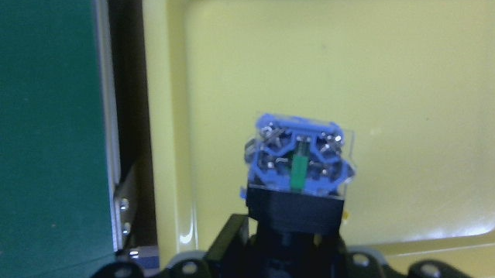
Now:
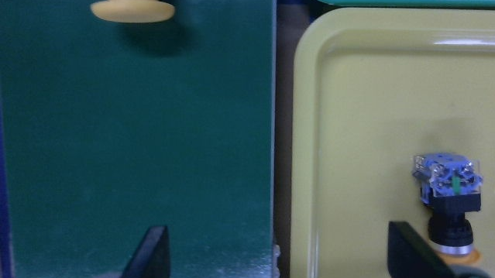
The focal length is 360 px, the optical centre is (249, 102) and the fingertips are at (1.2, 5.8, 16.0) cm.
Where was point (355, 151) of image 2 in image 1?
[224, 101]
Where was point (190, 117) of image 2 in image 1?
out of view
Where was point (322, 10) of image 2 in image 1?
out of view
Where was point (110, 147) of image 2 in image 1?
out of view
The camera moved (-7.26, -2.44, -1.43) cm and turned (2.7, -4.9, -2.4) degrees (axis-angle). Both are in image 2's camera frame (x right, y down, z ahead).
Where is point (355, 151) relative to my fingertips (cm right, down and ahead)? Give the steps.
In image 1: (224, 101)
Lens distortion: small
Without the rotation = (224, 101) rotated by (-2.7, 4.9, 2.4) degrees = (255, 118)
Shift in x = 255 - 355 = -100 px
Pixels from centre = 255 - 249 = 6 px
Depth = (focal length × move right - pixels from centre × move ahead) / shift = (360 × (-7.26) - 6 × (-1.43)) / (-100) = (-2613.6 - (-8.58)) / (-100) = -2605.02 / (-100) = 26.1 cm
Right of the camera = (x - centre x) × depth / focal length = (355 - 249) × 26.1 / 360 = 7.7 cm
Down from the camera = (y - centre y) × depth / focal length = (151 - 102) × 26.1 / 360 = 3.6 cm
Offset = (right, down, depth) - fingertips = (7.7, 3.6, 26.1) - (1.2, 5.8, 16.0) = (6.5, -2.2, 10.1) cm
Would closing now pinch that exact spot? no
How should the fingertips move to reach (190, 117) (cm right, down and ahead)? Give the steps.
In image 1: out of view, so can't triangulate
Depth by eye ≈ 19.6 cm
Right of the camera = (x - centre x) × depth / focal length = (190 - 249) × 19.6 / 360 = -3.2 cm
Down from the camera = (y - centre y) × depth / focal length = (117 - 102) × 19.6 / 360 = 0.8 cm
Offset = (right, down, depth) - fingertips = (-3.2, 0.8, 19.6) - (1.2, 5.8, 16.0) = (-4.4, -5.0, 3.6) cm
Would closing now pinch that exact spot? no
